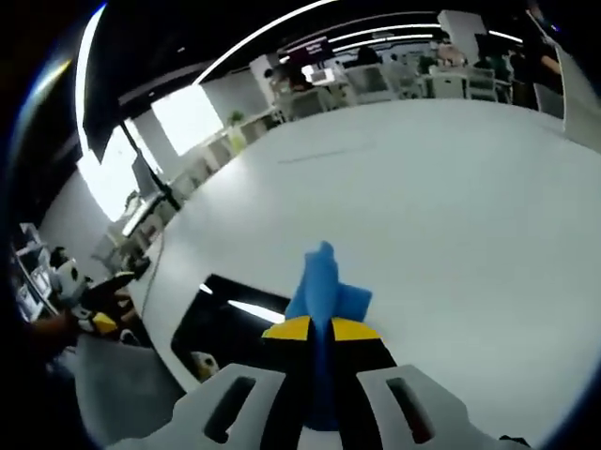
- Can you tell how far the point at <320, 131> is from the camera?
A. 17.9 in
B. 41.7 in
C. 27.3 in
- C
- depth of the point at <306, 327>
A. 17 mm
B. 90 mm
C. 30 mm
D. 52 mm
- B
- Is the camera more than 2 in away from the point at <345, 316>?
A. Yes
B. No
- A
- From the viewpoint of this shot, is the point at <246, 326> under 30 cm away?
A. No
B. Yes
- B
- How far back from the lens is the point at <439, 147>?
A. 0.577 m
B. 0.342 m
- B
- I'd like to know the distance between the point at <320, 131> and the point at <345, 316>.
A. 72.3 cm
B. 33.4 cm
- A
